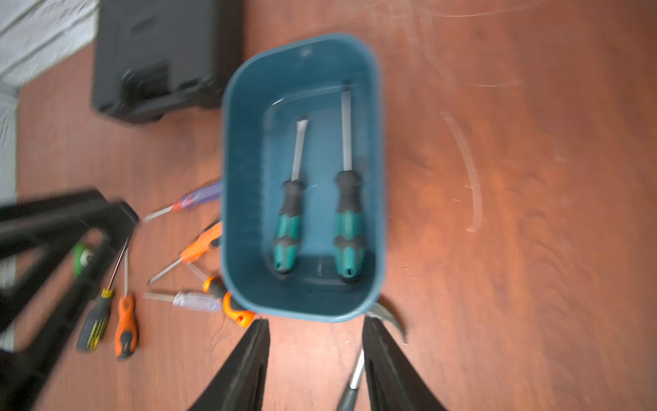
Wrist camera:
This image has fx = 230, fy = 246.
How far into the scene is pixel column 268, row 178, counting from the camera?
About 293 mm from the camera.
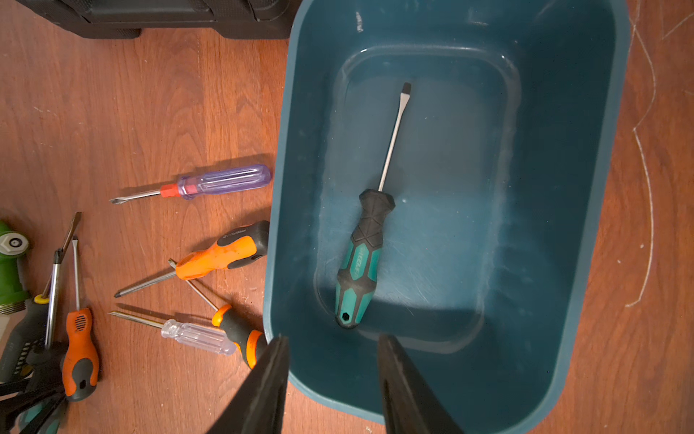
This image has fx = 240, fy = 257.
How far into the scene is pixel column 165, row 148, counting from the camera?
About 232 mm from the camera.
